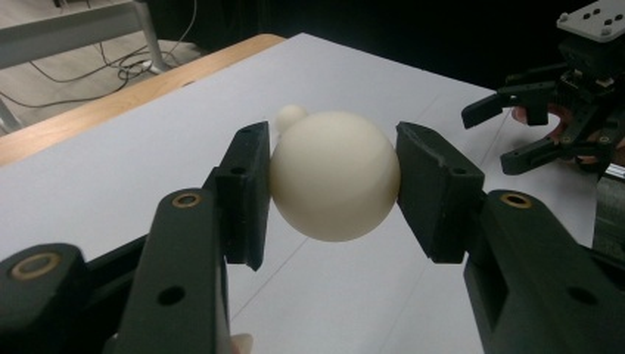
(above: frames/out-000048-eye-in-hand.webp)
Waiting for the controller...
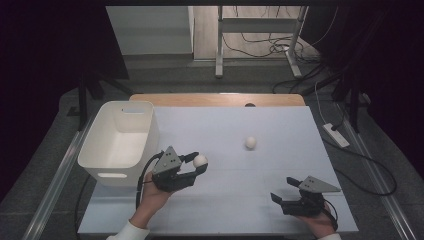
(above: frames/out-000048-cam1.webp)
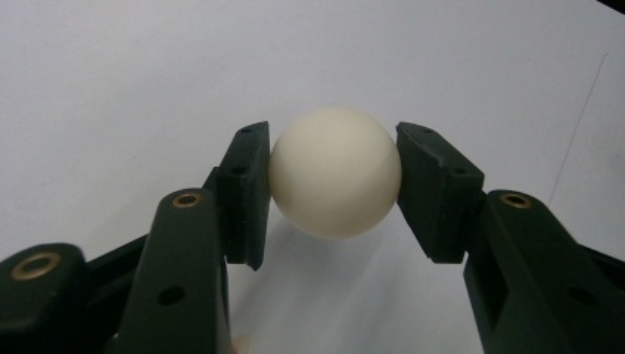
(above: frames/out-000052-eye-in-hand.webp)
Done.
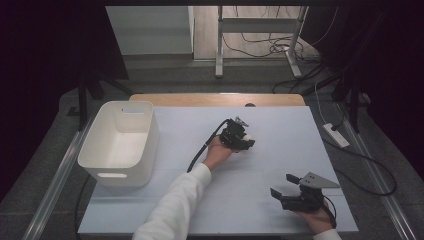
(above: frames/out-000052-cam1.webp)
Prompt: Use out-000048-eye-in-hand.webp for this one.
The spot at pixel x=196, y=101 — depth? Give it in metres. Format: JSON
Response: {"result_m": 0.432}

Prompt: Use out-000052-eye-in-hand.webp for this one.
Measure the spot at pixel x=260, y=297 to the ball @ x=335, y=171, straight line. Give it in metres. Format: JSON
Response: {"result_m": 0.064}

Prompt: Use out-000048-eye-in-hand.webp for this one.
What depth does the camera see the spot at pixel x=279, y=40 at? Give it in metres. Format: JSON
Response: {"result_m": 0.655}

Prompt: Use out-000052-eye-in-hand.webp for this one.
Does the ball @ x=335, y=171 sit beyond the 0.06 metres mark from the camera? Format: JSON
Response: {"result": true}

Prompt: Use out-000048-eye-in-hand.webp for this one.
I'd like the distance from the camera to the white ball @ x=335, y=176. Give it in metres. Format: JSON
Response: {"result_m": 0.099}

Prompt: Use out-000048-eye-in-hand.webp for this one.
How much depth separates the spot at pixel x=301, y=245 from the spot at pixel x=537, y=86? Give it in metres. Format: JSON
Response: {"result_m": 0.053}

